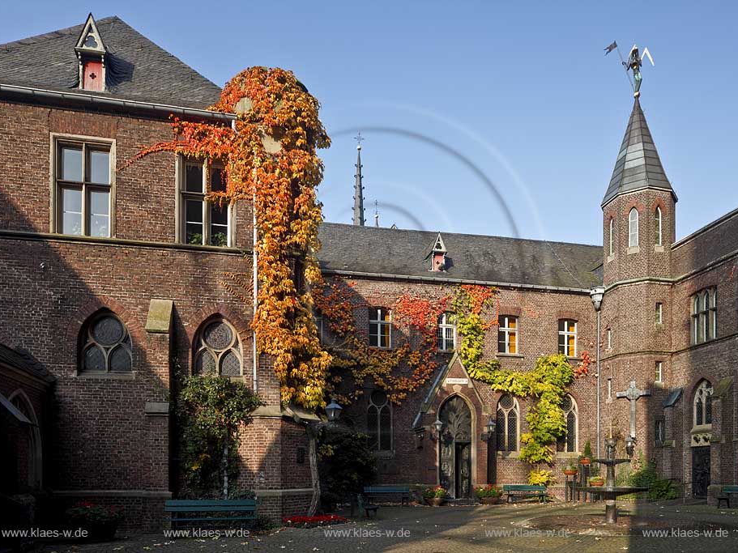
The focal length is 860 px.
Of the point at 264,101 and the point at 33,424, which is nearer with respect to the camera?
the point at 33,424

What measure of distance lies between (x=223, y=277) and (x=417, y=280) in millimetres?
13706

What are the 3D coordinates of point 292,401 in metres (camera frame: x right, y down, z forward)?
(-1.90, 3.10, 21.27)

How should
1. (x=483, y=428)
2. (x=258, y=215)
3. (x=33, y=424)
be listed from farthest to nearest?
(x=483, y=428)
(x=258, y=215)
(x=33, y=424)

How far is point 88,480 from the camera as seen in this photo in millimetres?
18868

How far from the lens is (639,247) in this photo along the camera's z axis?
104 feet

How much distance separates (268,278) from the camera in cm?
2069

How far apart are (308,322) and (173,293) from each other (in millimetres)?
3462

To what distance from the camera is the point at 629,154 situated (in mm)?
33236

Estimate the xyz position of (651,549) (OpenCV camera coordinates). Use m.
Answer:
(4.95, 4.78, 15.06)

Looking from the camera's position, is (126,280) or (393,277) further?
(393,277)

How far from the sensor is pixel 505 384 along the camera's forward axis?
109 ft

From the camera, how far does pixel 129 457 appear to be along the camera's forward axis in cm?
1902

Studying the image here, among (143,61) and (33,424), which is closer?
(33,424)

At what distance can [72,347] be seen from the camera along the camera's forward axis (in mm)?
19306

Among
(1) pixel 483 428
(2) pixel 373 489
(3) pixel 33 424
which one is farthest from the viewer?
(1) pixel 483 428

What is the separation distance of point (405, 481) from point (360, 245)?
935 centimetres

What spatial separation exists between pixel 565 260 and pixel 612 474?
18.2 metres

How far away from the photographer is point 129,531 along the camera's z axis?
732 inches

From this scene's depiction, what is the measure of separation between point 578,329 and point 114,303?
20.9 meters

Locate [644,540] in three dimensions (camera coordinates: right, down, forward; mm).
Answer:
(5275, 5058, 16477)

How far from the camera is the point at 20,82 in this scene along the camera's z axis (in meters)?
19.6

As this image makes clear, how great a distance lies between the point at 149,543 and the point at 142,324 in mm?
5385
